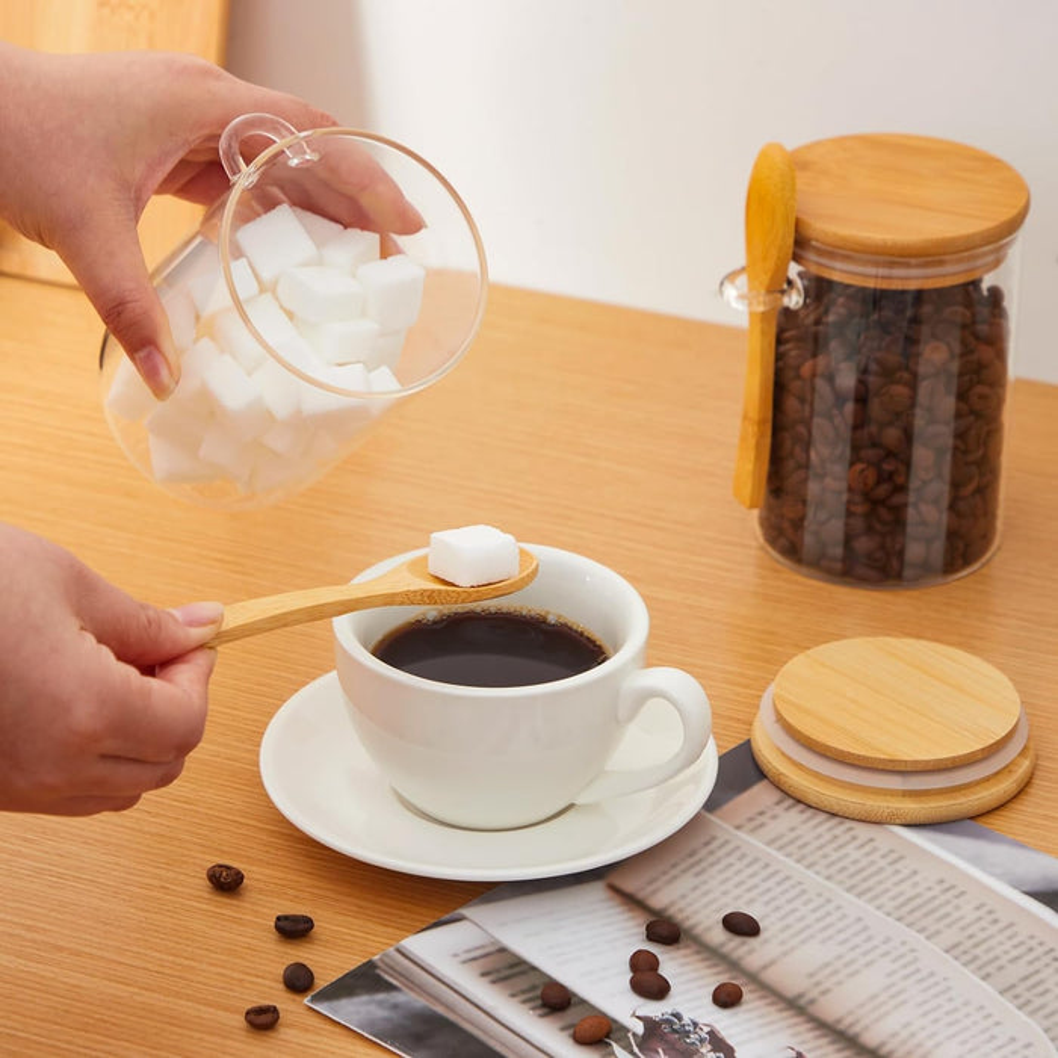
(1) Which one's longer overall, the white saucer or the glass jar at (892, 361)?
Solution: The glass jar
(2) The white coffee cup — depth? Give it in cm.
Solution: About 77.4 centimetres
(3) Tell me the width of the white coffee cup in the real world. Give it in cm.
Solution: About 10.8 centimetres
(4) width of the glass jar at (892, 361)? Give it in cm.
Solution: About 10.8 centimetres
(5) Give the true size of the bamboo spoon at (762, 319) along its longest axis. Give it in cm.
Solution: About 13.4 centimetres
